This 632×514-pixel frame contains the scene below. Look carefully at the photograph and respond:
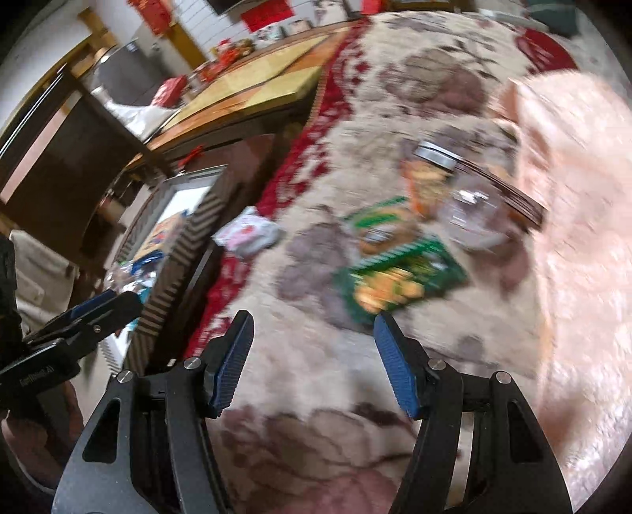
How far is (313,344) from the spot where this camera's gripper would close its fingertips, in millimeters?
66

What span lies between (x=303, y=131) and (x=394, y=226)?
0.928 ft

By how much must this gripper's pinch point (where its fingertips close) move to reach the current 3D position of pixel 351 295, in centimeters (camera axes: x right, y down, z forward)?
(2.7, -1.0, 4.6)

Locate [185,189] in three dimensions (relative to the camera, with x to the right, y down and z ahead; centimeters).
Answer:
(-24.9, -13.5, 41.3)

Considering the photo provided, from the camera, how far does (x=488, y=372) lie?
0.420 ft

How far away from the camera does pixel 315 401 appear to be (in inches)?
6.46

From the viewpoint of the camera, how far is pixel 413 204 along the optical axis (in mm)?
193

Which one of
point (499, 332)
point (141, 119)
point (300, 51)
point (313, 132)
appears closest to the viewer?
point (499, 332)

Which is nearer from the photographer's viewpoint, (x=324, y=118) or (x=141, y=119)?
(x=324, y=118)

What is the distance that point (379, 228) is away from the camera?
176 millimetres

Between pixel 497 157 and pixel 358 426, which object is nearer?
pixel 358 426

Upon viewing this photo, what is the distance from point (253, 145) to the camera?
1.234 feet

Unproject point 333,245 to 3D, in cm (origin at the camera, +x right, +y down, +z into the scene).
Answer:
(1.8, -1.2, 22.3)

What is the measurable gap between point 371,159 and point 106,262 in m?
2.342

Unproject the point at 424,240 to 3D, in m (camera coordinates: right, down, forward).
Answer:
(0.080, -0.013, 0.163)

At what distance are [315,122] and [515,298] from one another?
38.2 centimetres

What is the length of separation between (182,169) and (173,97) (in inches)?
46.71

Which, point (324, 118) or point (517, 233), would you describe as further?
point (324, 118)

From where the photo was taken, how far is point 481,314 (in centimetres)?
14.7

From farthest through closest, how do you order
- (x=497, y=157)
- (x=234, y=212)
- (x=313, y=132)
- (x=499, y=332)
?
1. (x=313, y=132)
2. (x=234, y=212)
3. (x=497, y=157)
4. (x=499, y=332)

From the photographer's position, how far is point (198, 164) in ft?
1.493

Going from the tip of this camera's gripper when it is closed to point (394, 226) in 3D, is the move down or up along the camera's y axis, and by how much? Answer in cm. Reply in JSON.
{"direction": "up", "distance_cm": 6.0}

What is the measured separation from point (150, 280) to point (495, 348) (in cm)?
36.8

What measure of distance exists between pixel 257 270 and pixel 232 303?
1.92 inches

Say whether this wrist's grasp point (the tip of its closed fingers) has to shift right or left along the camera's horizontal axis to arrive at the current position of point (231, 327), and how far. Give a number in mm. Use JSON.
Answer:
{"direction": "left", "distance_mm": 37}

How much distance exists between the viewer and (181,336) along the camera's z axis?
259mm

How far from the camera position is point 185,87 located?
113.9cm
